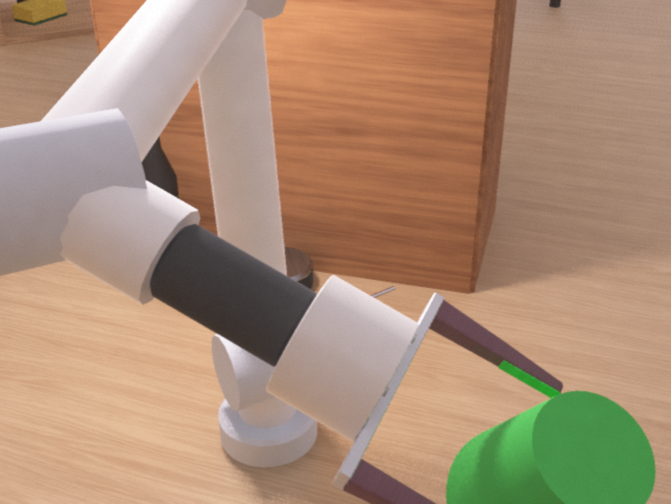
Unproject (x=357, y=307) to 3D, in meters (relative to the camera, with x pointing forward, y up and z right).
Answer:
(0.422, -0.027, 0.011)

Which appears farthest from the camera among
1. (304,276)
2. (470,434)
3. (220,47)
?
(304,276)

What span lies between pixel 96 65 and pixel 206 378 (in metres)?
0.499

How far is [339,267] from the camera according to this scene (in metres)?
1.112

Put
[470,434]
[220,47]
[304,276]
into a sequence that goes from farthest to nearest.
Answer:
[304,276] → [470,434] → [220,47]

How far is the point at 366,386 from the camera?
407 millimetres

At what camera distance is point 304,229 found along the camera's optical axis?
1098mm

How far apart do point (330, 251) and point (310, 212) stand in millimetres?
59

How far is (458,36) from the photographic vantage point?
0.919 metres

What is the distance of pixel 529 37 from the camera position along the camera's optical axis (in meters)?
1.963

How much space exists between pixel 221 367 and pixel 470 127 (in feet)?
1.276

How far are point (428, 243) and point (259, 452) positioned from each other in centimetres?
36.4

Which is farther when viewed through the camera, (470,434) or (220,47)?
(470,434)

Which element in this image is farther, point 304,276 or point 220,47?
point 304,276

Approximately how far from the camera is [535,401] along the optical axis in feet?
2.975

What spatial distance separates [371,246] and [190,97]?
0.937 feet

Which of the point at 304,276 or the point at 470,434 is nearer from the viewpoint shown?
the point at 470,434

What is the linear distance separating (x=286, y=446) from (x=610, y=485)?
0.464 meters

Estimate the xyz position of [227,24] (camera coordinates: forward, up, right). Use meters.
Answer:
(0.612, 0.160, -0.076)

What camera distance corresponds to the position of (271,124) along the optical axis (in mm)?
718

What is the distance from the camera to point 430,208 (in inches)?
40.65

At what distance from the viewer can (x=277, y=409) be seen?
81.7cm

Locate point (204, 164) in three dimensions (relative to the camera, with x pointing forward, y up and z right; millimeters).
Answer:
(1090, 109, -164)
